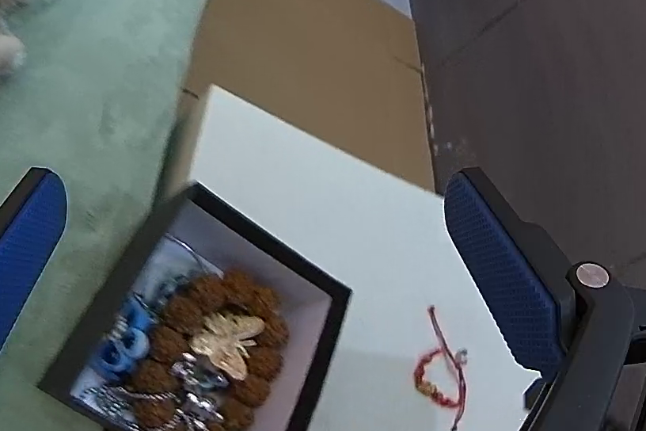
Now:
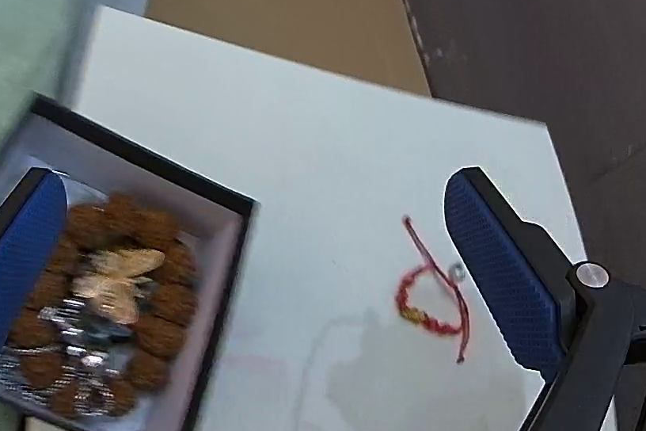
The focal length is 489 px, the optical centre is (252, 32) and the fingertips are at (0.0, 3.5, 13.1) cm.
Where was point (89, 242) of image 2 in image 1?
[209, 308]
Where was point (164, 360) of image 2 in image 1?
[250, 407]
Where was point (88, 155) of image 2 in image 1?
[217, 233]
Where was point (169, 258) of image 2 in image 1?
[269, 326]
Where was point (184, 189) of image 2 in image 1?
[290, 270]
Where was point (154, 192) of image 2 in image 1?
[267, 270]
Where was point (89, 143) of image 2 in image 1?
[219, 222]
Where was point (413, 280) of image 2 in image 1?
[429, 359]
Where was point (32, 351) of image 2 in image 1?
[153, 396]
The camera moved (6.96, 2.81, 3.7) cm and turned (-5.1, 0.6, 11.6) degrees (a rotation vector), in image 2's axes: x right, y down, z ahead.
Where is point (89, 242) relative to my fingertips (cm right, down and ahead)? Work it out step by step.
Same point in image 1: (209, 308)
Lens distortion: too large to triangulate
Depth ≈ 17.9 cm
Right of the camera ≈ -6.6 cm
Down from the camera ≈ 8.6 cm
Offset = (right, down, depth) − fingertips = (-6.6, 8.6, 17.9) − (0.0, 3.5, 13.1) = (-6.6, 5.1, 4.8) cm
Is that point where the fingertips would close? no
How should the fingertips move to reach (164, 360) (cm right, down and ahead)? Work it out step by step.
Same point in image 1: (250, 407)
Lens distortion: too large to triangulate
Depth ≈ 16.8 cm
Right of the camera ≈ -3.7 cm
Down from the camera ≈ 13.6 cm
Offset = (right, down, depth) − fingertips = (-3.7, 13.6, 16.8) − (0.0, 3.5, 13.1) = (-3.7, 10.1, 3.7) cm
Is that point where the fingertips would close? no
